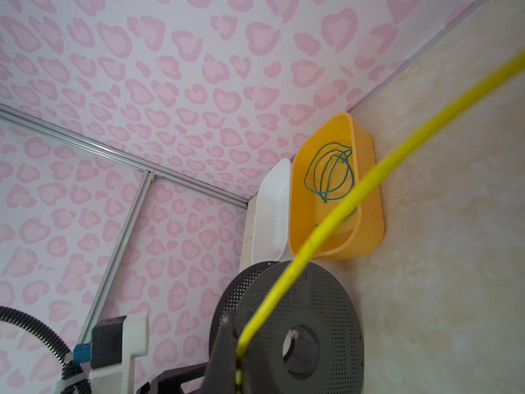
- Retreating from the grey spool located at <321, 366>: gripper down or up in the image? Answer in JSON.
- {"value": "up"}
- Which side of the grey spool located at <321, 366> are the jaws on in the picture, left or right? Answer in JSON.
- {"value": "left"}
- Tell me whether the yellow tub located at <356, 238> needs to go down or up in the image to reach the grey spool located at <321, 366>. Answer in JSON.
- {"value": "down"}
- Which way, right or left, should the yellow tub located at <356, 238> be shifted to be centred horizontally in the image? Answer in JSON.
- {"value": "left"}
